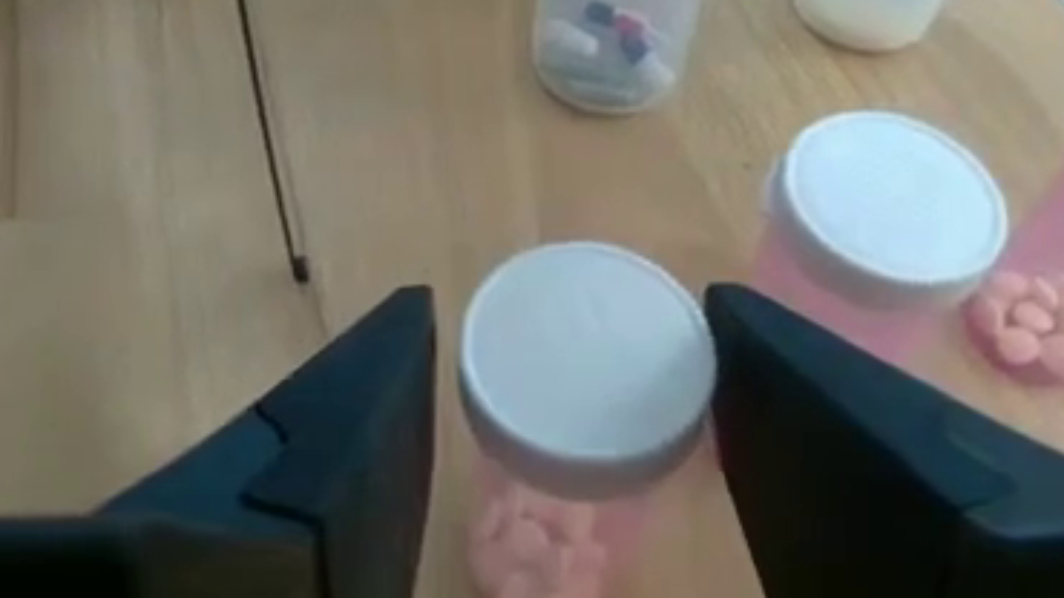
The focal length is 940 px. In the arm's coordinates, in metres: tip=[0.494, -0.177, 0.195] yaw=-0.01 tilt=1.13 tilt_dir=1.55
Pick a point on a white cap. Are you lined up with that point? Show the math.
White cap: at (588, 349)
Spot straight below the gripper: (584, 322)
Offset right in the picture ≈ -0.001 m
Offset up in the picture ≈ -0.011 m
Picture right, in the arm's axes = (cos(yaw), sin(yaw)) = (cos(-0.01), sin(-0.01)) = (1.000, -0.010)
Picture up, in the arm's axes = (-sin(yaw), cos(yaw)) = (0.010, 1.000)
Move = offset right · picture right + offset up · picture up = -0.001 · (1.000, -0.010) + (-0.011) · (0.010, 1.000) = (-0.001, -0.011) m
Goal = tip + move = (0.494, -0.177) + (-0.001, -0.011) = (0.493, -0.188) m
Length of the move = √((-0.001)² + (-0.011)²) = 0.011 m
Lined up (within 0.02 m)? 0.011 < 0.02, so yes
